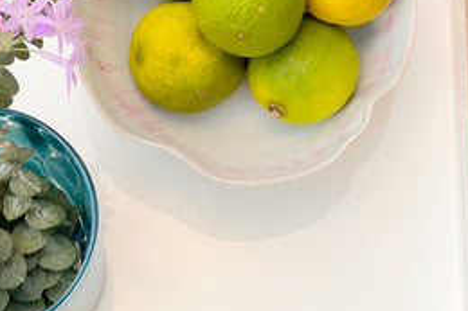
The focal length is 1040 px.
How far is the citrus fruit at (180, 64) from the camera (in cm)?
71.1
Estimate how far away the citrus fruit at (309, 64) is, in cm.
69.9
